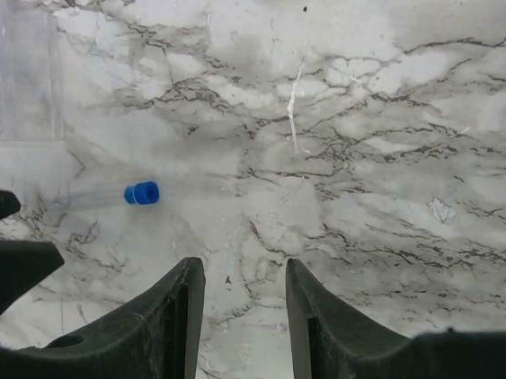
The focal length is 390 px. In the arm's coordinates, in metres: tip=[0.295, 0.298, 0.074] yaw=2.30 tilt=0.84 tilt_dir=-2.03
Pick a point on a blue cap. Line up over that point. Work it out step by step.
Blue cap: pixel (142, 193)
Spot straight below the gripper: (290, 243)
Gap right in the image ~ -0.088 m
Gap up in the image ~ 0.025 m
Image right, in the arm's axes = (cos(yaw), sin(yaw)) = (cos(2.30), sin(2.30)) = (-0.666, 0.746)
Image up, in the arm's axes = (-sin(yaw), cos(yaw)) = (-0.746, -0.666)
Move = gap right * image right + gap up * image up = -0.088 * (-0.666, 0.746) + 0.025 * (-0.746, -0.666) = (0.040, -0.082) m
New position = tip + move = (0.295, 0.298) + (0.040, -0.082) = (0.335, 0.216) m
Length of the move = sqrt(0.040**2 + (-0.082)**2) = 0.091 m
Lined up to begin with (within 0.02 m)? 0.091 >= 0.02, so no
